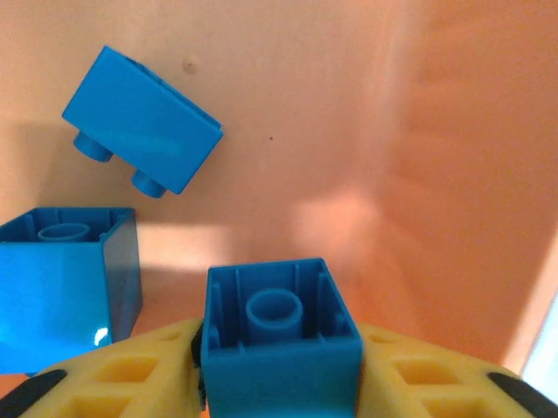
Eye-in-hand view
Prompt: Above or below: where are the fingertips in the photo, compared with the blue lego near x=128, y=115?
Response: below

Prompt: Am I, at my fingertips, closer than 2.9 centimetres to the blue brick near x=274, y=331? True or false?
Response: true

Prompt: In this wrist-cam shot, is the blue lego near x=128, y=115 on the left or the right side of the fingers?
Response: left

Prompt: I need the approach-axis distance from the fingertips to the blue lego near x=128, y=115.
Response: 0.010 metres

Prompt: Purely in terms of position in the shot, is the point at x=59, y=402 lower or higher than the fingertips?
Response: lower

